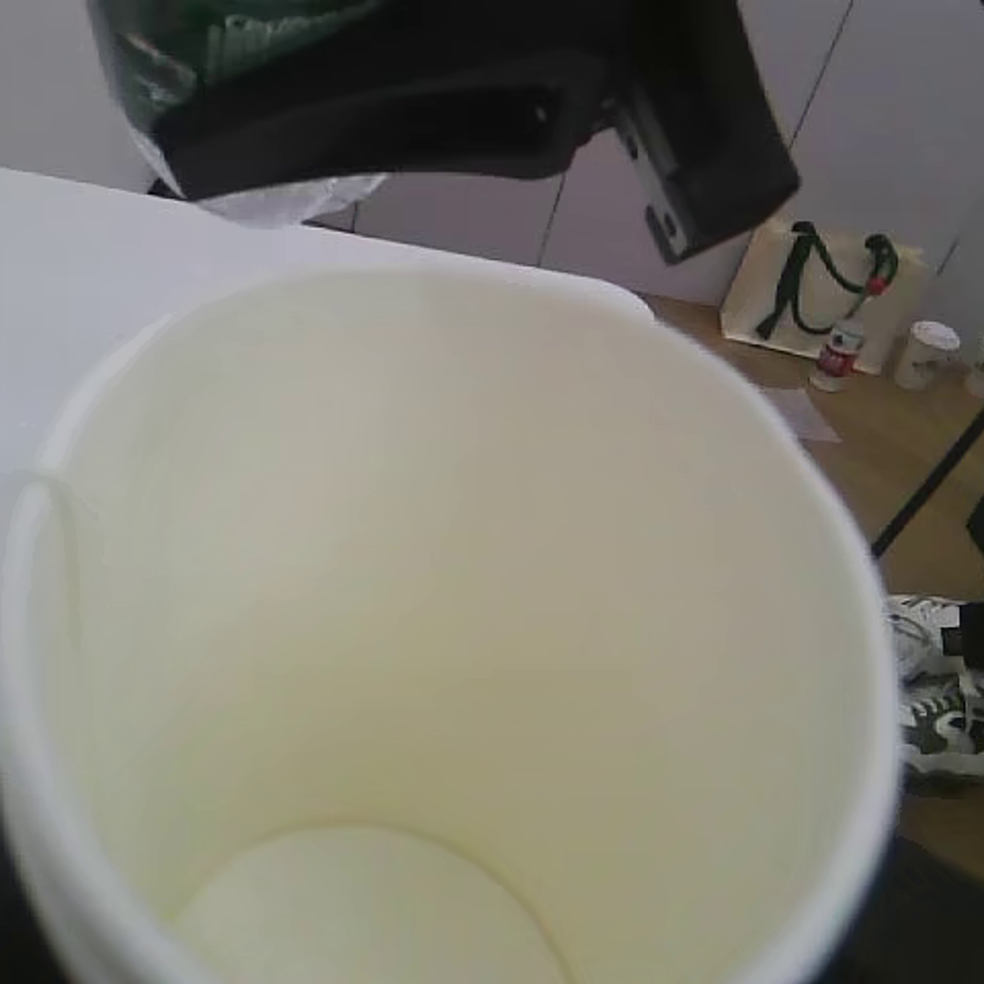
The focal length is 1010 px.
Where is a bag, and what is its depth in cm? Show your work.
Position in the image: (802, 277)
Opposite edges: (739, 270), (908, 312)
Apparent span = √((908 - 739)² + (312 - 270)²) = 174 px
True span ≈ 36.4 cm
Depth = focal length · true span / apparent span = 1010 · 36.4 / 174 = 211.3 cm
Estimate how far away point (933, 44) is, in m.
1.89
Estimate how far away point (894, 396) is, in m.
2.13
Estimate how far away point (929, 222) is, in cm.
209.4
